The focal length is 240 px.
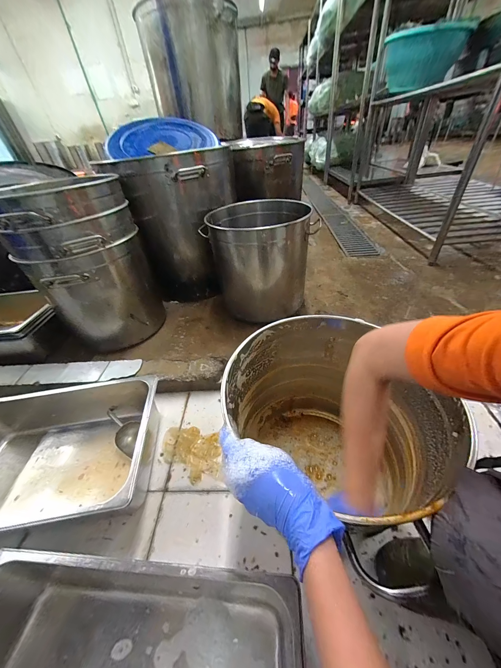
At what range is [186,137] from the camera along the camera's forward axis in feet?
3.192

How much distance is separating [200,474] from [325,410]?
385 mm

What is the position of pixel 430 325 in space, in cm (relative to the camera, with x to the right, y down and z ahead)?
(20.4, -1.0, 26.6)

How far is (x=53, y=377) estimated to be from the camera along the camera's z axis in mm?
828

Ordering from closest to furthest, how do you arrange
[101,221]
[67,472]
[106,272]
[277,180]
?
[67,472]
[101,221]
[106,272]
[277,180]

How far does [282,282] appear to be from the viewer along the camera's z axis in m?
0.990

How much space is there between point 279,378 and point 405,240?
1565 millimetres

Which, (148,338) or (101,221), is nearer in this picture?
(101,221)

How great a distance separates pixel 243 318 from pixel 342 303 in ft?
1.502

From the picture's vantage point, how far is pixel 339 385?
62.1 centimetres

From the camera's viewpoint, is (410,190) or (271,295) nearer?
(271,295)

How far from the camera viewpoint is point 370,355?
33.6 centimetres

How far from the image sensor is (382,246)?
1.554 metres

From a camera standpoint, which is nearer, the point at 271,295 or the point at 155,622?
the point at 155,622

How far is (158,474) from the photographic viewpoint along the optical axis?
2.036 ft

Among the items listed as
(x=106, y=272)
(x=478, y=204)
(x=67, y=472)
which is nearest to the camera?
(x=67, y=472)

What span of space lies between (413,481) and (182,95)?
2171 millimetres

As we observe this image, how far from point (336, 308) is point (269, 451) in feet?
2.927

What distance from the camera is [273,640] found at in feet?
1.311

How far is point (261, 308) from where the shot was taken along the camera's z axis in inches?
39.97

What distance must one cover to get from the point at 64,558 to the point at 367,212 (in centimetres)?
262.7

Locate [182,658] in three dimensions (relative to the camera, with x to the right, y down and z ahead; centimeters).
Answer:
(-11.5, 54.6, 39.6)

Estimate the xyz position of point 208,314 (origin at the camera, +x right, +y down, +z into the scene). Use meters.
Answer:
(-0.197, -0.093, 1.115)
